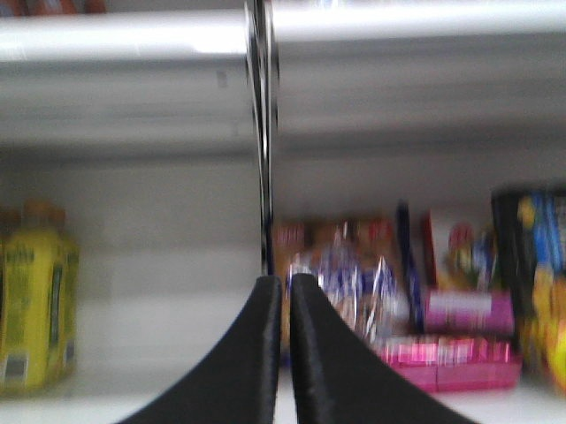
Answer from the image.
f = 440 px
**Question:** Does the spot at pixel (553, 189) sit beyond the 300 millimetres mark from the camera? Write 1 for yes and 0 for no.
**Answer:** 1

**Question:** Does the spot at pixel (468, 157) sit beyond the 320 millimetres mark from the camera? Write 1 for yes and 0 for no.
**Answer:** 1

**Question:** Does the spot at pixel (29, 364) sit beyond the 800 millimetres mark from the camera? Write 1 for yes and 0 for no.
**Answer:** 0

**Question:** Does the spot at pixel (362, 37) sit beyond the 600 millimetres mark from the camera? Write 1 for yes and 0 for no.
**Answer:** 0

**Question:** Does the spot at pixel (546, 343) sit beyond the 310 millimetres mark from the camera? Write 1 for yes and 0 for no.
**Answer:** 1

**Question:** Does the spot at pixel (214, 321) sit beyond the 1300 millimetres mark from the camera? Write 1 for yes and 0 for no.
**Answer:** 0

